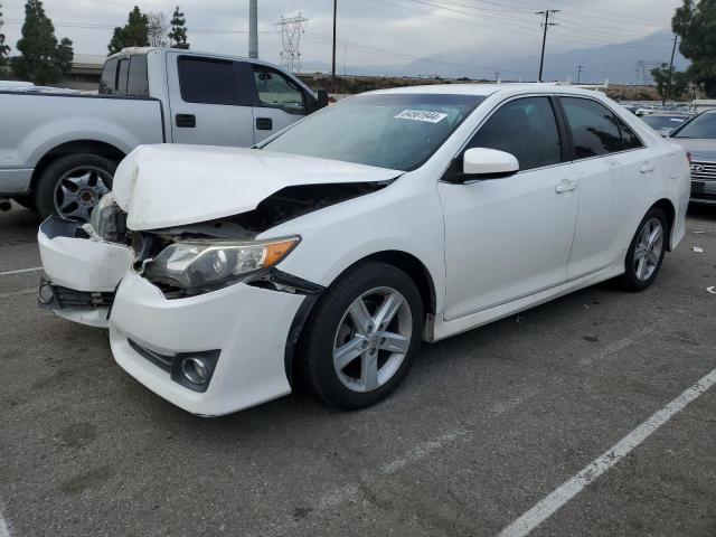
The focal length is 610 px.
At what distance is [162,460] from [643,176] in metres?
3.97

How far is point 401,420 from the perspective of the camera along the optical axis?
298 cm

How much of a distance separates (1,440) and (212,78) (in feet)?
17.9

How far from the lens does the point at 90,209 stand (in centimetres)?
660

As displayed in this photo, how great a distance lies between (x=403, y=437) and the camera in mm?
2828

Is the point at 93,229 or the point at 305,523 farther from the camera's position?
the point at 93,229

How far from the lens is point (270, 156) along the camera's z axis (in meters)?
3.48

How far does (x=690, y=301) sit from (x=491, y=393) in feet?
8.56

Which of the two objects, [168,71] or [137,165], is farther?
[168,71]

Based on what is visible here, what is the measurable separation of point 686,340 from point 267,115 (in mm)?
5347

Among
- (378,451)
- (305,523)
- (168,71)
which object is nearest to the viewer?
(305,523)

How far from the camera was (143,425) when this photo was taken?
2.85 metres

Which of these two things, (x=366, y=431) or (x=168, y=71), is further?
(x=168, y=71)

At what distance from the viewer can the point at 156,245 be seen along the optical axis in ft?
9.39

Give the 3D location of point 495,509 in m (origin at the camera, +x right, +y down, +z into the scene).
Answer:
(0.53, 0.93, 2.36)

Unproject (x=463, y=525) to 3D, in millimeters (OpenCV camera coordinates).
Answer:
(392, 952, 2275)

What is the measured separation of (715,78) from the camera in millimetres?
52906

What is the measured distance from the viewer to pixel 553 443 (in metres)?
2.83

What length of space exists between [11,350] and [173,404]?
1.45 metres

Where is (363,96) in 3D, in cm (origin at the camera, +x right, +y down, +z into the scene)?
(4, -124, 445)

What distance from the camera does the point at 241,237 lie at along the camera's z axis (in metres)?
2.67

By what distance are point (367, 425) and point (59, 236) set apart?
200cm

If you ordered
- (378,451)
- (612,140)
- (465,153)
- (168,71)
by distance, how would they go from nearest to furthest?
(378,451) < (465,153) < (612,140) < (168,71)
